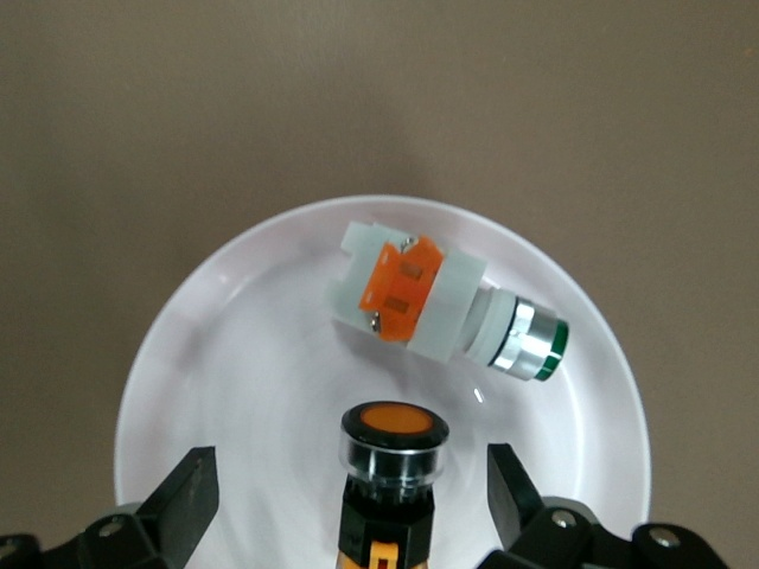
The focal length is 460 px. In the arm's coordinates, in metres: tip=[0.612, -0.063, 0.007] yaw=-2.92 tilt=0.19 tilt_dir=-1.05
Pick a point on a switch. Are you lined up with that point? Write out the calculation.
Switch: pixel (394, 445)
Going straight down, the gripper lands at: (352, 453)
Offset right in the picture ≈ 0.017 m
Offset up in the picture ≈ 0.012 m
Picture right, in the arm's axes = (cos(yaw), sin(yaw)) = (cos(-2.92), sin(-2.92)) = (-0.976, -0.220)
Picture up, in the arm's axes = (-sin(yaw), cos(yaw)) = (0.220, -0.976)
Move = offset right * picture right + offset up * picture up = 0.017 * (-0.976, -0.220) + 0.012 * (0.220, -0.976) = (-0.014, -0.015) m
New position = tip + move = (0.612, -0.063) + (-0.014, -0.015) = (0.598, -0.078) m
Distance to move = sqrt((-0.014)^2 + (-0.015)^2) = 0.021 m
Lined up (within 0.02 m)? 0.021 >= 0.02, so no
